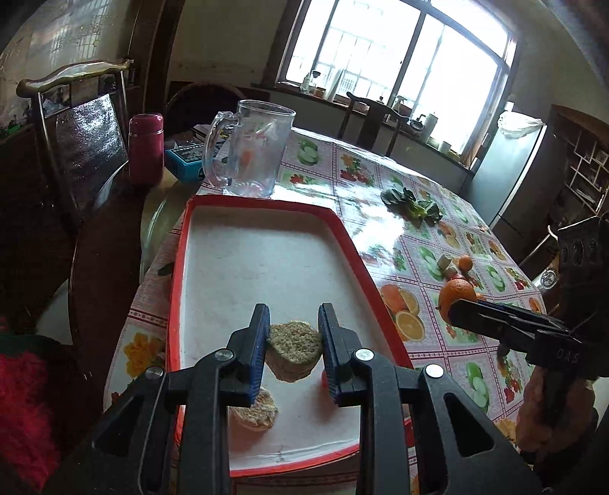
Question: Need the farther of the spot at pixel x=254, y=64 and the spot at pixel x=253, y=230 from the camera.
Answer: the spot at pixel x=254, y=64

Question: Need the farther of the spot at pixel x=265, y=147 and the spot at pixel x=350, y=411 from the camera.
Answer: the spot at pixel x=265, y=147

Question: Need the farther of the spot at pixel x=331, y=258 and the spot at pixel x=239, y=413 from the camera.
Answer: the spot at pixel x=331, y=258

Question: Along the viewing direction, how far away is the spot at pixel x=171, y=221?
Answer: around 11 inches

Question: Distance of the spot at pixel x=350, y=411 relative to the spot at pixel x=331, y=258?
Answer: around 8 inches

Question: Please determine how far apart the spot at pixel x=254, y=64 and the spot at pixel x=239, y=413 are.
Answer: around 72 inches

